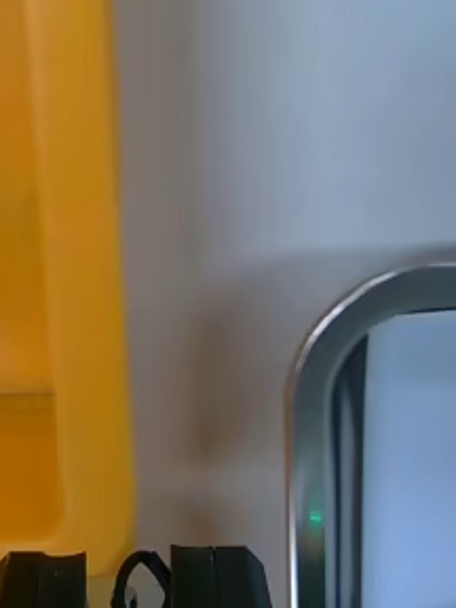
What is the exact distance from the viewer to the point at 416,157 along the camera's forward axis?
23.7cm

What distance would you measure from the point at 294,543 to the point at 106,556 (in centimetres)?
6.5

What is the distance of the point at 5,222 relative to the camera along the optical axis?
23.4 cm

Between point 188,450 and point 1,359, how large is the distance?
0.065 meters

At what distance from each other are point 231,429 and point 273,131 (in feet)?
0.305

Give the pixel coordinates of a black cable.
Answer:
(138, 575)

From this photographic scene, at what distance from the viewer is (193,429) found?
0.264m

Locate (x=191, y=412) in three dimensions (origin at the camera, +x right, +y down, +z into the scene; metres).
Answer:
(-0.012, 0.033, 0.262)

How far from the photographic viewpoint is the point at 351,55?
0.225 meters

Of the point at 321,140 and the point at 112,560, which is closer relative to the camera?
the point at 112,560

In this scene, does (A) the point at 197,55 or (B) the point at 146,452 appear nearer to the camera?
(A) the point at 197,55

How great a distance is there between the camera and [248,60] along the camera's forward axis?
22.4 centimetres

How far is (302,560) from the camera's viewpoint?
0.244 metres

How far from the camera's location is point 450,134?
0.771 feet

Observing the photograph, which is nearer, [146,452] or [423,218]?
[423,218]

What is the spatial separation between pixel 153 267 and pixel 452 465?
0.362 feet

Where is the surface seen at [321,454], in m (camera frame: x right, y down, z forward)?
(0.024, 0.039, 0.233)

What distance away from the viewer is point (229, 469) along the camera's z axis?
0.269 metres
